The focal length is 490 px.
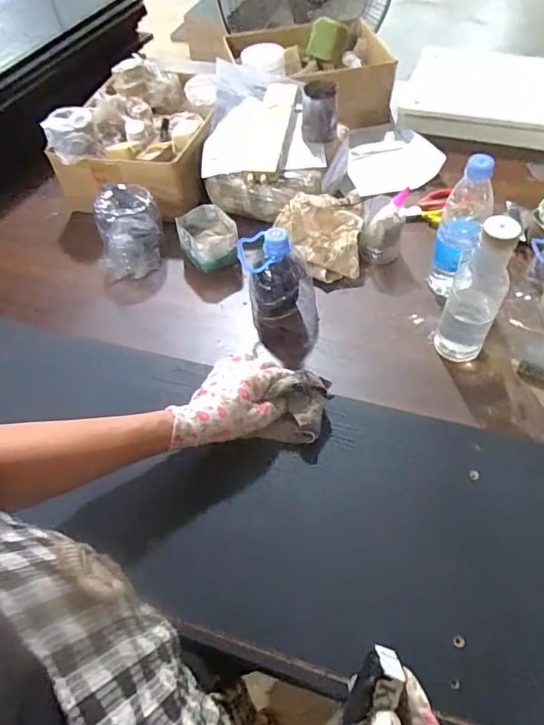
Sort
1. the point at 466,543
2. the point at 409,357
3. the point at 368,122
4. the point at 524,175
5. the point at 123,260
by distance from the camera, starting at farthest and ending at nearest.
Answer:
the point at 368,122, the point at 524,175, the point at 123,260, the point at 409,357, the point at 466,543

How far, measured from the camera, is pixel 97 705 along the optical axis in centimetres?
23.0

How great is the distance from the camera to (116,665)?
25.7cm

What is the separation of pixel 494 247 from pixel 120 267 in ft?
1.840

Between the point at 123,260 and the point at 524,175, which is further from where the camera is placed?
the point at 524,175

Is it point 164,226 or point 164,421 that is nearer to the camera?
point 164,421

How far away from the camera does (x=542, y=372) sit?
0.637 metres

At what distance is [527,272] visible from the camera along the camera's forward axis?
751 mm

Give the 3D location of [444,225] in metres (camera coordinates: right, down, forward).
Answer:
(0.241, -0.191, 0.677)

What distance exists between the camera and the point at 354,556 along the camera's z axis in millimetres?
478

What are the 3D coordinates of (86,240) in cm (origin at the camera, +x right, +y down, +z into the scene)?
(-32.3, -21.4, 85.3)

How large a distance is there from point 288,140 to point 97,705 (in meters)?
0.815

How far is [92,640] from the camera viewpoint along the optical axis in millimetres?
256

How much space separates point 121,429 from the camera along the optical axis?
46.5 cm

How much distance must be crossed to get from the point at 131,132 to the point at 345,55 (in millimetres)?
506

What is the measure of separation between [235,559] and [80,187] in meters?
0.715

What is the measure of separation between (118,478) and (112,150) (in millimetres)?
571

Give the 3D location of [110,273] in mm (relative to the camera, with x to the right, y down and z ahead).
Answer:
(-266, -146, 805)

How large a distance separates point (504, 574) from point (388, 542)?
108mm

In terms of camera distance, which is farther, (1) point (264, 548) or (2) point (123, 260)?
(2) point (123, 260)

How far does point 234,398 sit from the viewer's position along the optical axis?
0.501 m

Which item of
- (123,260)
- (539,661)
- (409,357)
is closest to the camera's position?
(539,661)

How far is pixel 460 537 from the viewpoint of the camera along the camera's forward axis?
47.6 centimetres
